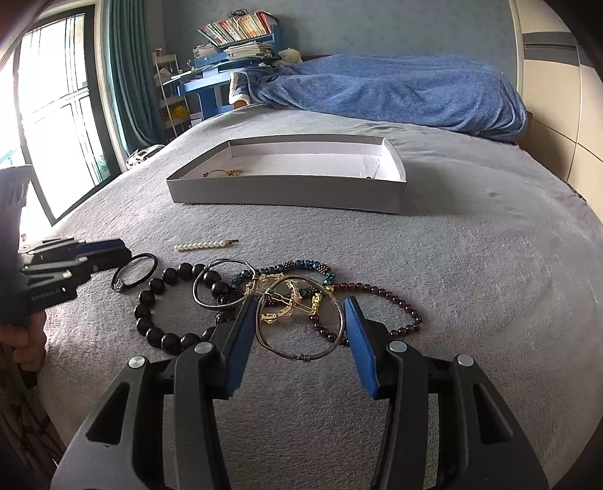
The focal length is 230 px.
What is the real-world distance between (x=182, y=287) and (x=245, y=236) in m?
0.076

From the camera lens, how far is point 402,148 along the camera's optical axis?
42.2cm

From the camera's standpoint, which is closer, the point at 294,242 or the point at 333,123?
the point at 294,242

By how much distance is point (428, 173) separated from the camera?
31.7 cm

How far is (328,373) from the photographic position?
11.2 centimetres

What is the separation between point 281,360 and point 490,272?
0.614 feet

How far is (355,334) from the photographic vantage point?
0.095m

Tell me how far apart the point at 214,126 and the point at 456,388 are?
2.760ft

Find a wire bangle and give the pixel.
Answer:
[301,320]

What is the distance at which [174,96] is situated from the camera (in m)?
1.636

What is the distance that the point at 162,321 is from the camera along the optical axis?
0.144 metres

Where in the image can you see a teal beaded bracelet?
(301, 265)

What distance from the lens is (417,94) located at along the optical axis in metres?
0.717

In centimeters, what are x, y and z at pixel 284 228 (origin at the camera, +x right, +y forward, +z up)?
(-1.3, 22.0, 1.8)

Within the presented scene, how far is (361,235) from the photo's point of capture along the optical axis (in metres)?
0.205

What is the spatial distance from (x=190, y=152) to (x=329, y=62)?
3.261 ft

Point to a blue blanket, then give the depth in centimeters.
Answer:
(396, 94), 73.4 centimeters

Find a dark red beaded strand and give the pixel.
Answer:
[381,301]

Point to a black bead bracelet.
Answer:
(165, 305)

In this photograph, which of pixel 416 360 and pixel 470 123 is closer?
pixel 416 360

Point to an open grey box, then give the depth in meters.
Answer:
(286, 196), 0.242 meters

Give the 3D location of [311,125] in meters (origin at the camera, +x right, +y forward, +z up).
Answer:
(0.036, 0.597, 0.346)

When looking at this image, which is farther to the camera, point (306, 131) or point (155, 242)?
point (306, 131)
